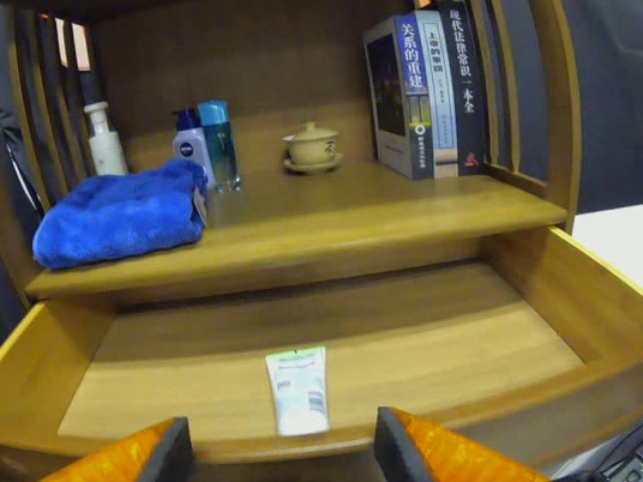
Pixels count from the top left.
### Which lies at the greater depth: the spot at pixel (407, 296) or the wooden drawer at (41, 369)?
The spot at pixel (407, 296), it's more distant.

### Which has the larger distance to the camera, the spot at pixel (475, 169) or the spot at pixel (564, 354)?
The spot at pixel (475, 169), it's more distant.

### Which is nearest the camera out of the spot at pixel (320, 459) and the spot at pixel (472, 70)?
The spot at pixel (320, 459) is nearer the lens.

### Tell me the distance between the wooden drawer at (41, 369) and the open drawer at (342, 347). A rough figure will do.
Somewhere around 0.29 m.

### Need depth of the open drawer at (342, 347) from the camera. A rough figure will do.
It's about 0.36 m away.

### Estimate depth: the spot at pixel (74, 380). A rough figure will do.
About 0.32 m from the camera.

